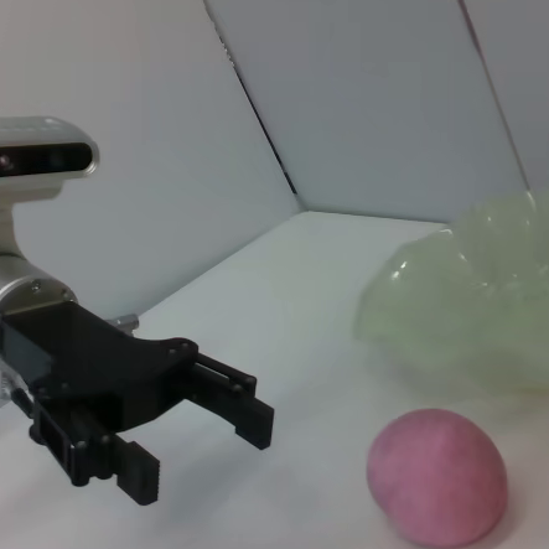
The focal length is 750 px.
The pink peach has a width of 65 mm.
The camera depth at the pink peach is 357 mm.
The straight-line distance between the pink peach @ (438, 475) and the pale green fruit plate @ (503, 304) is 219 mm.
From the lens, the pale green fruit plate is about 539 mm away.
